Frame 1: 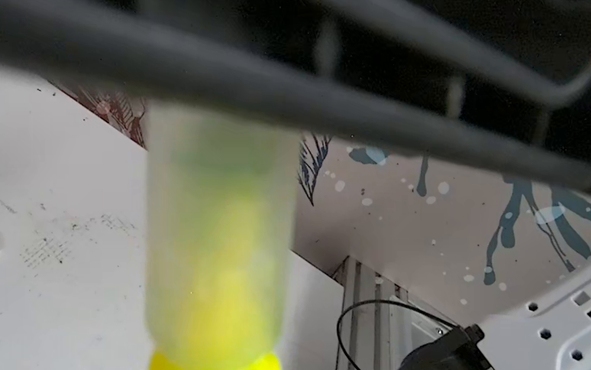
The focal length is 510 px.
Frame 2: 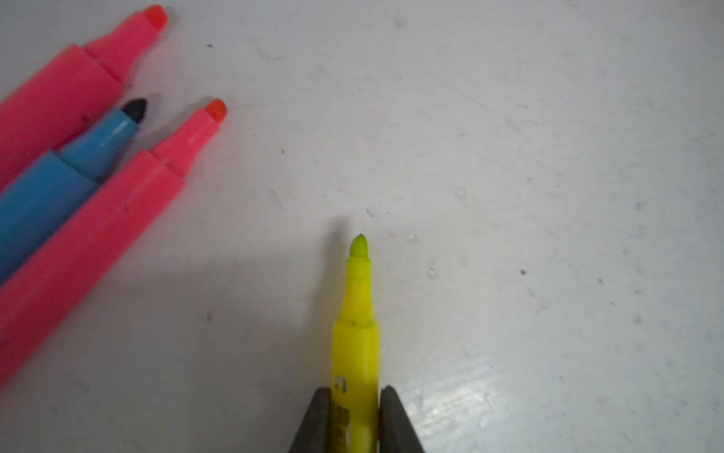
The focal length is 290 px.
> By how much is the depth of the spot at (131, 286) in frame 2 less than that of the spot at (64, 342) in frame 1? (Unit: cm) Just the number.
27.4
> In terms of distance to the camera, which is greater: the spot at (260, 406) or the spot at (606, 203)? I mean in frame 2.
spot at (606, 203)
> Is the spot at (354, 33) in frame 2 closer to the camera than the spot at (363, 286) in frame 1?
yes
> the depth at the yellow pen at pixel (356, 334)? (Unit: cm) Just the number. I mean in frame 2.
8.6
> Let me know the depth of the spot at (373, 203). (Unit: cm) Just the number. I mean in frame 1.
68.4
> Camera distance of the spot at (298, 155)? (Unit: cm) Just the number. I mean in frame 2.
10.5
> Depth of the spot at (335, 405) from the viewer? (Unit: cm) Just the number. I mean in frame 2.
8.6
